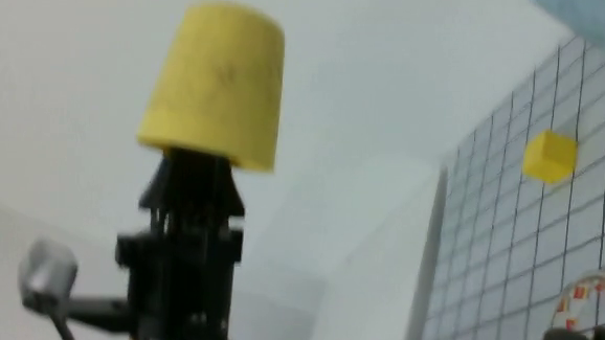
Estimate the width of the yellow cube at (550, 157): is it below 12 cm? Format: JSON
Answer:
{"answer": true}
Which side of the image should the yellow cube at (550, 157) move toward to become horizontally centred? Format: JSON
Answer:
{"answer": "left"}
